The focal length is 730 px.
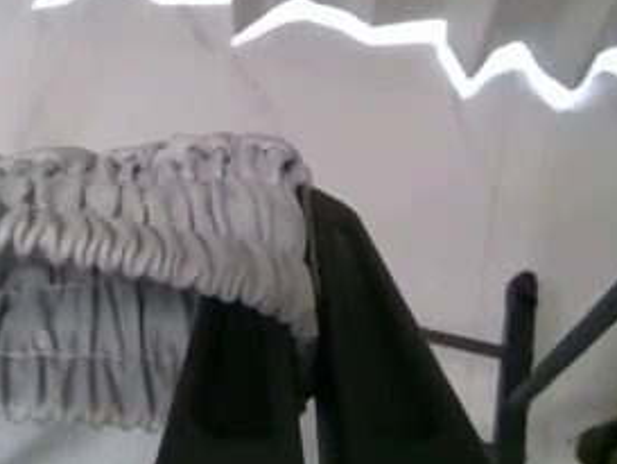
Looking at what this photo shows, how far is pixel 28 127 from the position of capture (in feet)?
4.10

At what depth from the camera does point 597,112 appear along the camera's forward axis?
1294 millimetres

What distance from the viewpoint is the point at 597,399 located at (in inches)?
41.36

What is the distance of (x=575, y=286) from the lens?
1.15m

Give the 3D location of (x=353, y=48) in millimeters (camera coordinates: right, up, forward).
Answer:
(77, 332, 1344)

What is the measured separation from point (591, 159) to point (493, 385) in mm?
433

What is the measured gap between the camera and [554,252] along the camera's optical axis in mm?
1174

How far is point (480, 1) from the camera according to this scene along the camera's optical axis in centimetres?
123.0

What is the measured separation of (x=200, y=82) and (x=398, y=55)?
0.36 metres

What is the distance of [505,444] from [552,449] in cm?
7.3

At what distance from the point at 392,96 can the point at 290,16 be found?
0.829ft

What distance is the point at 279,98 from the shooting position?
4.232 feet

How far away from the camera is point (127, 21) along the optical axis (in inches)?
53.84

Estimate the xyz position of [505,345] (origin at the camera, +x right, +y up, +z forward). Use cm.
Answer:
(27.5, -16.1, 107.9)

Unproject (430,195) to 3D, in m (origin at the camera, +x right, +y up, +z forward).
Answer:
(0.191, 0.058, 1.211)

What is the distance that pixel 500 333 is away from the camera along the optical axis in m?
1.11
